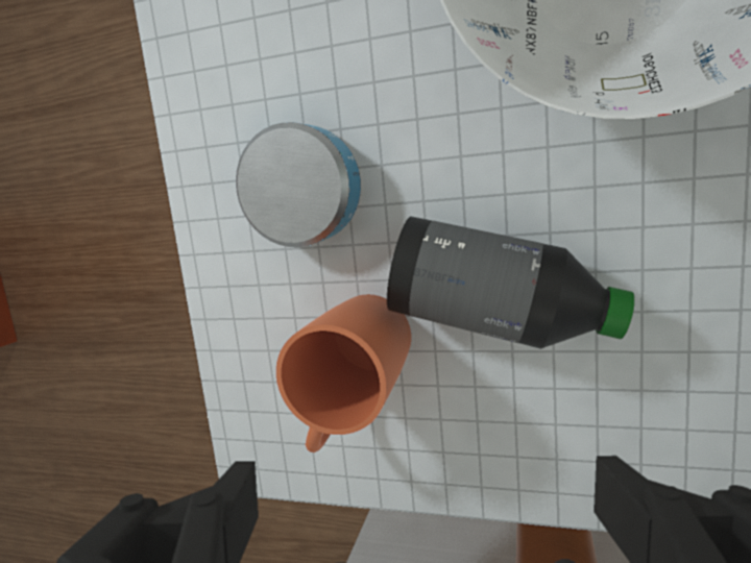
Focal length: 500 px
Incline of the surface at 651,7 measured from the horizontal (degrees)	0 deg
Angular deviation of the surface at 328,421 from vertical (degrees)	0 deg
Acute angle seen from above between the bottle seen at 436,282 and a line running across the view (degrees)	10 deg
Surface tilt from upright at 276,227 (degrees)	90 deg
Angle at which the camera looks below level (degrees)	69 deg
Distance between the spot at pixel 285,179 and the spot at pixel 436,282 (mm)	128 mm
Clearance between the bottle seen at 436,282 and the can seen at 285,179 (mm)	44 mm
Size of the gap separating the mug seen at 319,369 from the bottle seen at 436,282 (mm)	6 mm
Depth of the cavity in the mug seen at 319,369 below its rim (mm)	86 mm
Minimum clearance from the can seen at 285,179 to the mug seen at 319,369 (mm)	46 mm
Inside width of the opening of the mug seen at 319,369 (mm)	64 mm
